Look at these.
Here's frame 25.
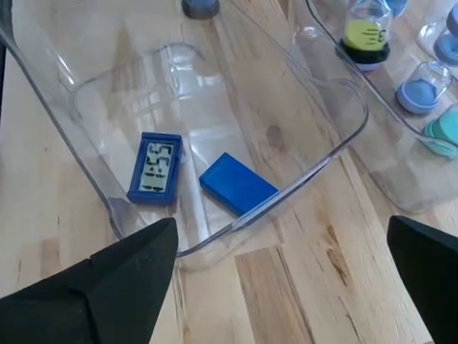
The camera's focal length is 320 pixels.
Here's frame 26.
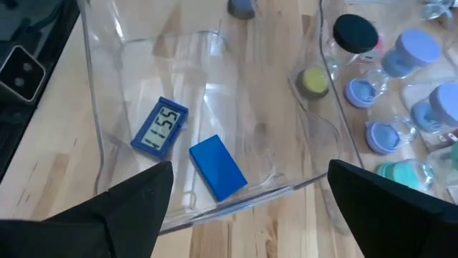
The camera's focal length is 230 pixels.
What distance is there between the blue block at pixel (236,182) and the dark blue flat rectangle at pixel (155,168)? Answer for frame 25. 69 mm
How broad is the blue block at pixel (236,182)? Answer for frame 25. 36 mm
